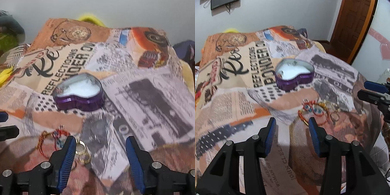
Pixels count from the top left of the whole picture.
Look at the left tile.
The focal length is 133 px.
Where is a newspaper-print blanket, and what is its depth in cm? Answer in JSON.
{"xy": [157, 105], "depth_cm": 24.6}
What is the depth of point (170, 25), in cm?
112.7
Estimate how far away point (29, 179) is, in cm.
6.6
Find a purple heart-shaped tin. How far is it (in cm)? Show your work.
Location: (80, 104)
Edge pixels: (54, 102), (102, 87)
Size in pixels = √((102 - 54)² + (102 - 87)²) = 50 px
Real size ≈ 9.6 cm
Distance from the camera = focal length × real size / size in pixels = 133 × 9.6 / 50 = 25.5 cm
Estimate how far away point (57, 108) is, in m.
0.266
